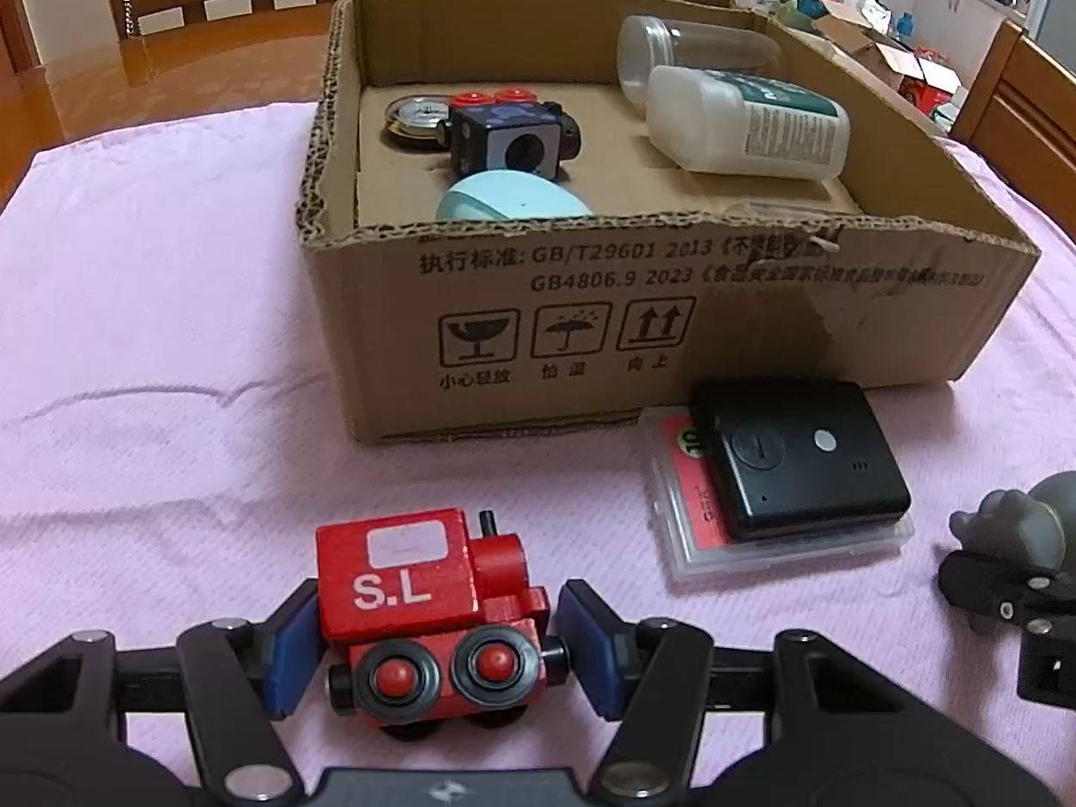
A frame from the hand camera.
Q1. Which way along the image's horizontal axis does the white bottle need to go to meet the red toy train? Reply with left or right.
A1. Left.

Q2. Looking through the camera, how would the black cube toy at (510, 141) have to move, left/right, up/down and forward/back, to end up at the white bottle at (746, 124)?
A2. Right 10.1 cm, then up 2.1 cm, then forward 0.4 cm.

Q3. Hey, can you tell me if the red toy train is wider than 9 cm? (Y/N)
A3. N.

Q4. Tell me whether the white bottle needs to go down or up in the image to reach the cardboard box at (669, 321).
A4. Down.

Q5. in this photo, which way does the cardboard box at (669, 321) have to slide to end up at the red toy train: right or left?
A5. Left.

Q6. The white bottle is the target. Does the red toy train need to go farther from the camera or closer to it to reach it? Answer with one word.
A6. Farther.

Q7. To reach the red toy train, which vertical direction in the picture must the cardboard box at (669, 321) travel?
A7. Down.

